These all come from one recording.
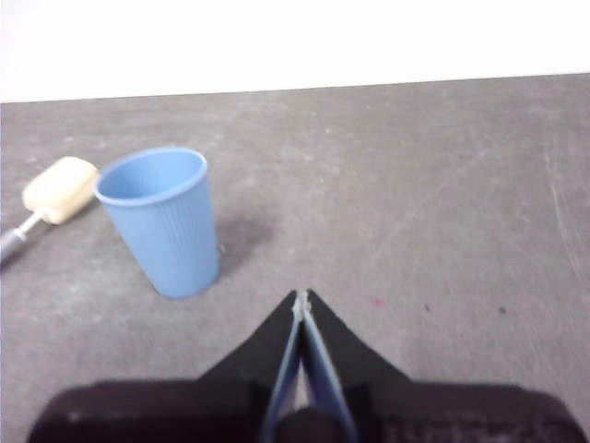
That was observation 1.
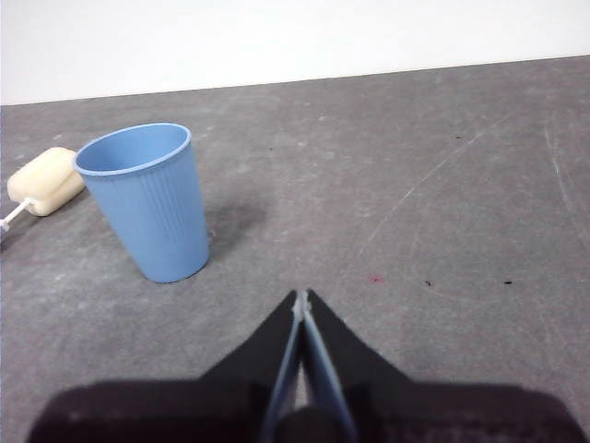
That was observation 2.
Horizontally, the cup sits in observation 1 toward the left.
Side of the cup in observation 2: left.
